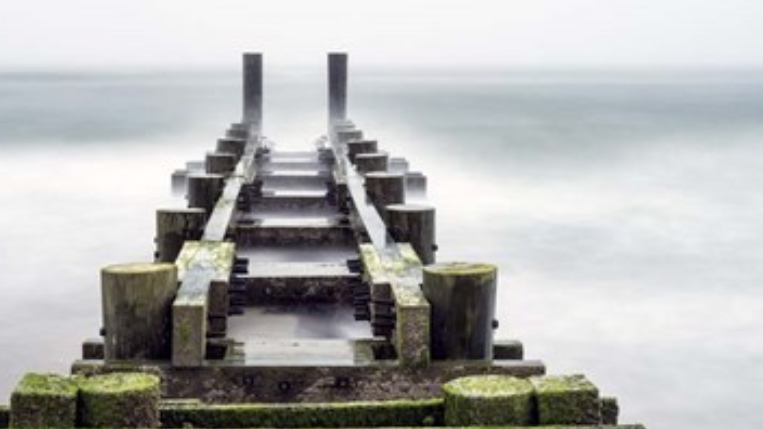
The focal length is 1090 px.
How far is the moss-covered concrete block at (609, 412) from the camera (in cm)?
617.0
